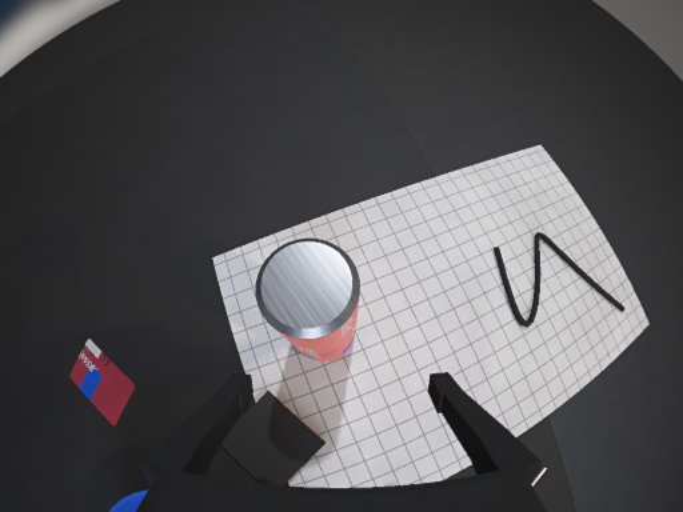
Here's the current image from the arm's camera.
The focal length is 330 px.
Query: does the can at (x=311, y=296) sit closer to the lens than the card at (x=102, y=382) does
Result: Yes.
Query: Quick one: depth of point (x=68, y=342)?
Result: The camera sees point (x=68, y=342) at a depth of 275 millimetres.
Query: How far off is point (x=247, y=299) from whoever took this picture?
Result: The camera's distance to point (x=247, y=299) comes out to 294 millimetres.
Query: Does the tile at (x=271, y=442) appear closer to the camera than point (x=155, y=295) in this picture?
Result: Yes.
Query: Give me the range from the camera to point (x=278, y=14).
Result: From the viewpoint of this photo, point (x=278, y=14) is 520 millimetres away.
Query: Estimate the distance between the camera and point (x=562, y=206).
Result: The scene depth at point (x=562, y=206) is 330 millimetres.
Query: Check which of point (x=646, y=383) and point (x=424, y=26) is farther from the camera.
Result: In this photo, of point (x=646, y=383) and point (x=424, y=26), the more distant one is point (x=424, y=26).
